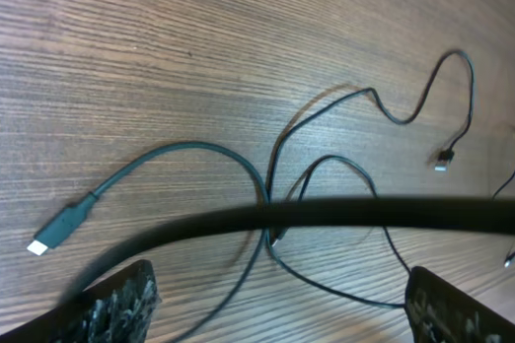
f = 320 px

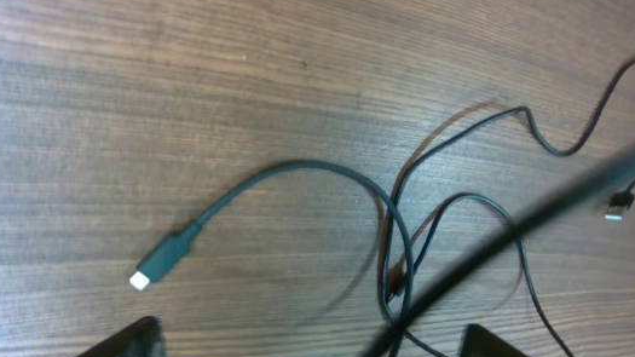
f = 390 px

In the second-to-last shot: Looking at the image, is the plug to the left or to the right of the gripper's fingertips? left
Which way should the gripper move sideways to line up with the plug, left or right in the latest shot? right
